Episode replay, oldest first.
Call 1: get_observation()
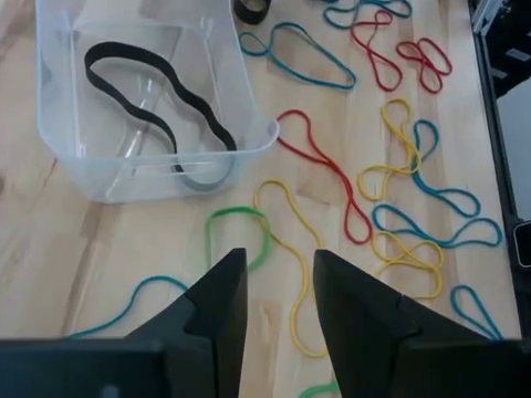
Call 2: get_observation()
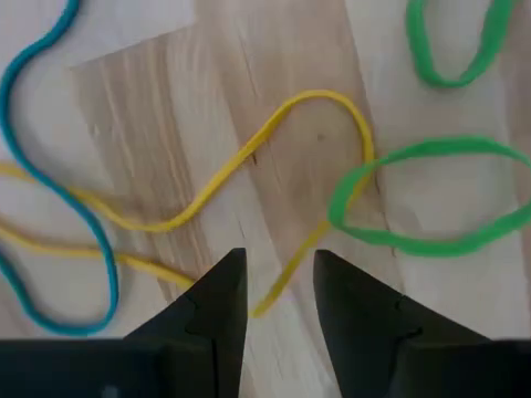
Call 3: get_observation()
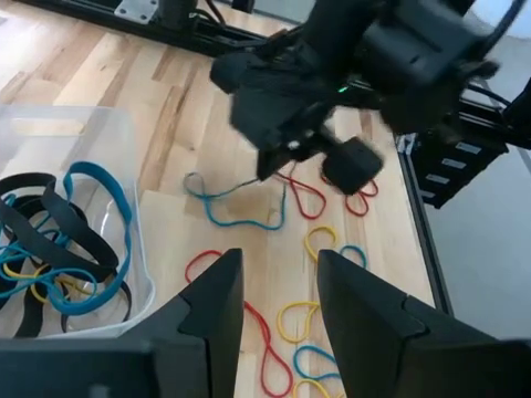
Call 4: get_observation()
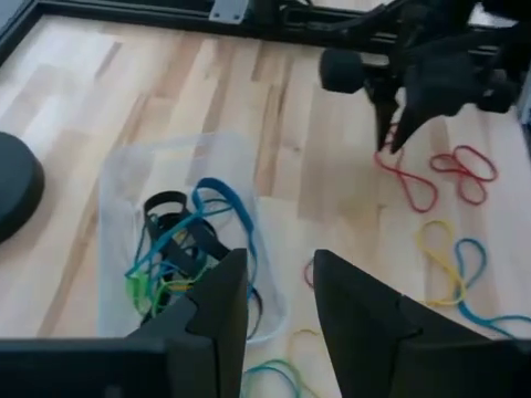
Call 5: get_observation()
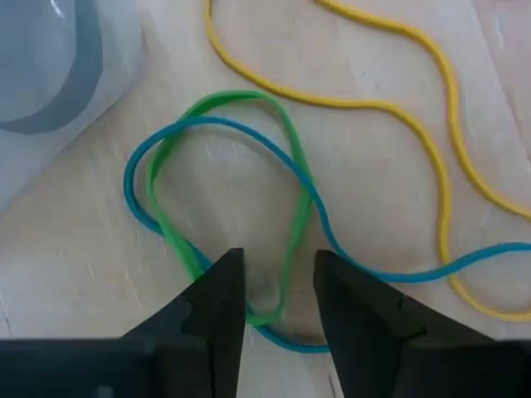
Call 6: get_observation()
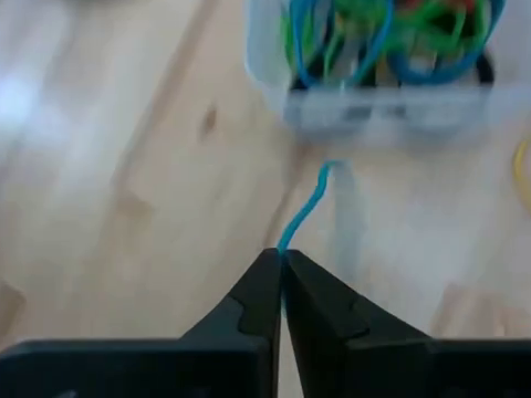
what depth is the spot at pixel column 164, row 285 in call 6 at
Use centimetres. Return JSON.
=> {"answer_cm": 22.6}
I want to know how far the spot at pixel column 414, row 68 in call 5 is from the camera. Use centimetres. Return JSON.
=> {"answer_cm": 10.3}
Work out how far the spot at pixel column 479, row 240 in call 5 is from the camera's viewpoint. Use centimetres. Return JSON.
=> {"answer_cm": 10.5}
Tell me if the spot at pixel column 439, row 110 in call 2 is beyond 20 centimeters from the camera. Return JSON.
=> {"answer": false}
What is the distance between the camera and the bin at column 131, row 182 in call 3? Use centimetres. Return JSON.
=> {"answer_cm": 36.2}
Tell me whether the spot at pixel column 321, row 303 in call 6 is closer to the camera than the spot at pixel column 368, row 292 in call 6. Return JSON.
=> {"answer": true}
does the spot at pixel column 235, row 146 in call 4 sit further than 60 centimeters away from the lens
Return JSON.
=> {"answer": false}
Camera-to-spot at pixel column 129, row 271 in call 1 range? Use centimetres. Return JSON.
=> {"answer_cm": 24.3}
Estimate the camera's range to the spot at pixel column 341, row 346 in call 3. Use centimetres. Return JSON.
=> {"answer_cm": 8.7}
